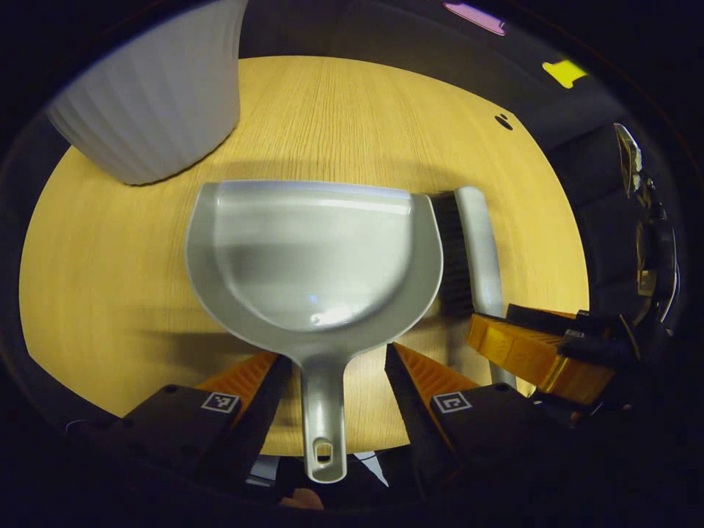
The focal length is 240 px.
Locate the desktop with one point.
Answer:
[108, 293]

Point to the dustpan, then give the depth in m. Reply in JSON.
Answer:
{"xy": [314, 257], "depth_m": 0.148}

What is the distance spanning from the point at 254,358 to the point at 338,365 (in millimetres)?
45

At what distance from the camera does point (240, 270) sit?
13.5cm

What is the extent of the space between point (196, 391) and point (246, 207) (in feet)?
0.41

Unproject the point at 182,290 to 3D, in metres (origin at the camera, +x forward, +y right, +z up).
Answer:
(0.131, -0.117, -0.021)

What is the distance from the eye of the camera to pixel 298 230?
14.7 cm

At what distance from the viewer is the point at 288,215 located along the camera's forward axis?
0.14 meters

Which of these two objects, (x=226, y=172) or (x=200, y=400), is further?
(x=226, y=172)

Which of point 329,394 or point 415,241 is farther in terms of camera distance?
point 415,241

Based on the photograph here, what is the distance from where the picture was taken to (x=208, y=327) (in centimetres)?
13.2

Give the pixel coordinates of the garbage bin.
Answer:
(159, 94)

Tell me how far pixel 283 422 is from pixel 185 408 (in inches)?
4.09

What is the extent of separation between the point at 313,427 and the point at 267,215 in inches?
5.66

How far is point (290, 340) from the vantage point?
0.12 meters

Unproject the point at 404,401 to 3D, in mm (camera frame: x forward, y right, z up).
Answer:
(94, 27, -75)

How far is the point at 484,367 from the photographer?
0.575 feet

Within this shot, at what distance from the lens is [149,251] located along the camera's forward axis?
12.8 centimetres

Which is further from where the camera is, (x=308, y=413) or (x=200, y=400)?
(x=308, y=413)

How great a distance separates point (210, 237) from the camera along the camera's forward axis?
0.13 meters
